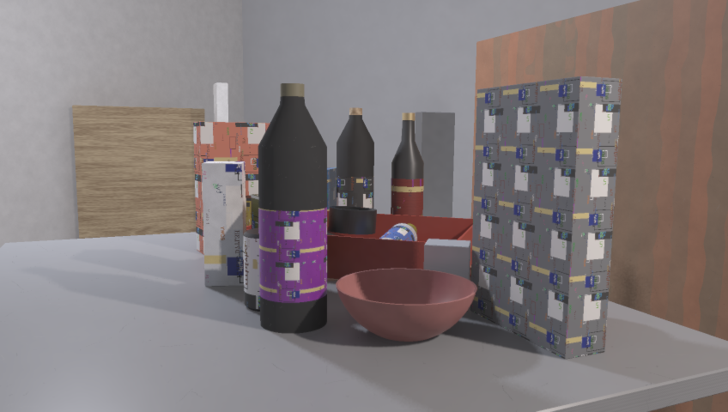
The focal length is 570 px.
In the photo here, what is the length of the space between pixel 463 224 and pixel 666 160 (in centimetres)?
42.7

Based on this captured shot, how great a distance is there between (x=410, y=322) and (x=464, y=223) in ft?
1.902

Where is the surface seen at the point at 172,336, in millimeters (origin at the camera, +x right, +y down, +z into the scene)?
(-235, 160, 699)

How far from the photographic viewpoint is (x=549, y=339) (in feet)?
2.155

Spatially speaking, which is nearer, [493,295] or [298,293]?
[298,293]

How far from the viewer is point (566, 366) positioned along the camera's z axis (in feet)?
2.017

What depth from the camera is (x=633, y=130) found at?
3.998ft

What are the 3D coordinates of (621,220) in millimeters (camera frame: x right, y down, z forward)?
(571, 31, 1255)

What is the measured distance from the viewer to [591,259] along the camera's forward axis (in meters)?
0.633

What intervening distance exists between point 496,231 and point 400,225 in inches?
14.77

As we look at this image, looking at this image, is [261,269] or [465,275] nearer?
[261,269]

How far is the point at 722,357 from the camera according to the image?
0.645 m

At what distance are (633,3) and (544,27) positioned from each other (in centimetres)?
27.5

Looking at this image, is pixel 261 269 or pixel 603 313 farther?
pixel 261 269

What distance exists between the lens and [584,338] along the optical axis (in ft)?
2.106

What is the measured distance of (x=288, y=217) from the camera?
27.27 inches

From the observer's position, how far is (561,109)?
625 mm
